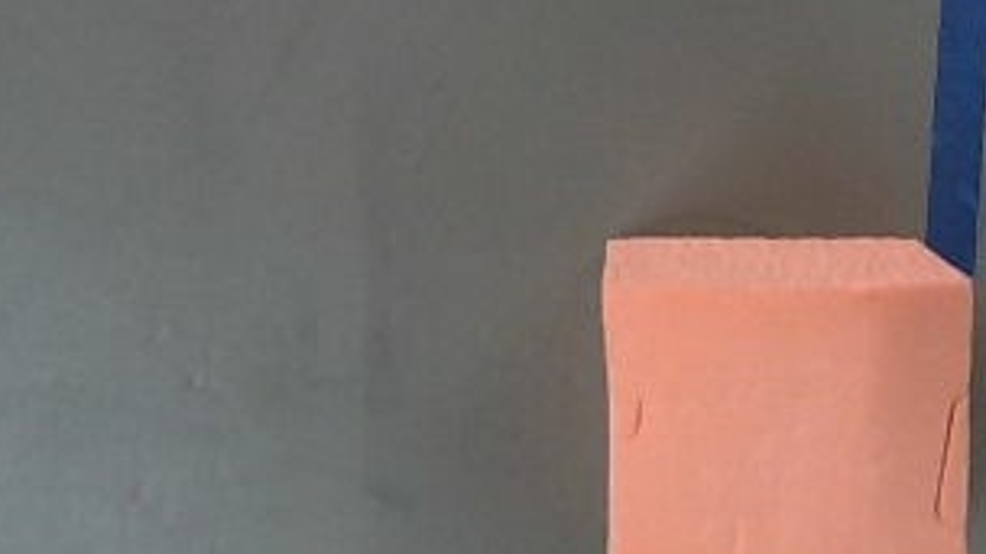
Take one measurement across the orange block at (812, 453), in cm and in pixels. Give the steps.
Real size ≈ 5.5 cm
Edge pixels: (611, 453), (964, 453)
Size in pixels = 964 - 611 = 353 px
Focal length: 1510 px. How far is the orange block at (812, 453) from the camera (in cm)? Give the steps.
Depth = focal length · real size / size in pixels = 1510 · 5.5 / 353 = 23.5 cm
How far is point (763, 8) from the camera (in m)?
0.276
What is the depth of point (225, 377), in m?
0.288
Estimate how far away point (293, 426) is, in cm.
29.0
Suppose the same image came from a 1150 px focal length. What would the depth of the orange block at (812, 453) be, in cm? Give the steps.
Depth = focal length · real size / size in pixels = 1150 · 5.5 / 353 = 17.9 cm
